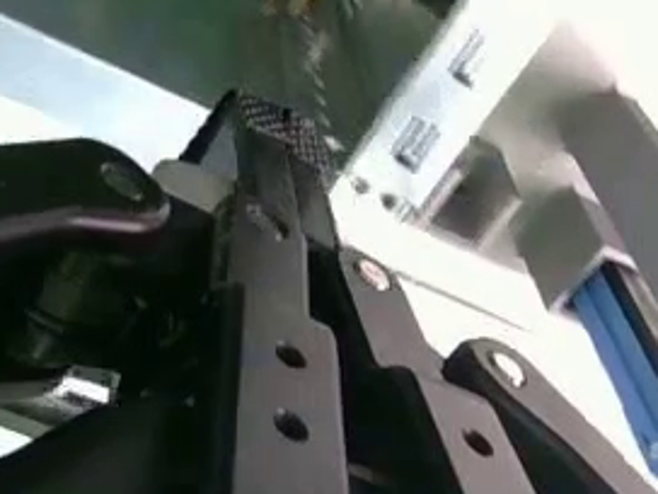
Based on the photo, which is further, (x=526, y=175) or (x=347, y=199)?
(x=526, y=175)

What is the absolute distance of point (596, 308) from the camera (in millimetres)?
385

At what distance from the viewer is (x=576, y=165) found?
15.99 inches

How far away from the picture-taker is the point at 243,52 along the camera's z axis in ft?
0.830

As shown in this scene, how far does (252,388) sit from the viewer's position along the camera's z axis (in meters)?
0.089

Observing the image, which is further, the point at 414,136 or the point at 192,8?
the point at 192,8

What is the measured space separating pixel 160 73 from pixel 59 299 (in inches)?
4.72

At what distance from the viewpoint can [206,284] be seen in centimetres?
11.1

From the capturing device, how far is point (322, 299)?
128 millimetres

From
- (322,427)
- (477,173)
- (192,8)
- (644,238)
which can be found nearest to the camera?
(322,427)

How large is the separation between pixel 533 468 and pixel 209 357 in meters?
0.042

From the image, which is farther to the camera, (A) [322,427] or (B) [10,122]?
(B) [10,122]

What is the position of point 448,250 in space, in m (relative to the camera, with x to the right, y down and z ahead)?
(0.051, 0.001, 0.430)

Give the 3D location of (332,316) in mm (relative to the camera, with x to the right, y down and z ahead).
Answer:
(0, 9, 124)

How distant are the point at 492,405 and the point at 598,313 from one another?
0.276m

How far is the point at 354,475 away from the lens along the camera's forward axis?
9.7 cm

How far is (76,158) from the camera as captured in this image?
11.0cm

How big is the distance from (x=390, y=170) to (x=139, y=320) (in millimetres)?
107

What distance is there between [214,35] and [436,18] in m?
0.072

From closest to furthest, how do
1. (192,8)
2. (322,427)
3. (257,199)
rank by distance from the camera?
(322,427) → (257,199) → (192,8)

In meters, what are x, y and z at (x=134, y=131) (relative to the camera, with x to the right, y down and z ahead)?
(-0.045, -0.026, 0.216)

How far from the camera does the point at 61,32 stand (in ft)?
0.678

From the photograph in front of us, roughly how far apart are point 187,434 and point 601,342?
0.304 metres
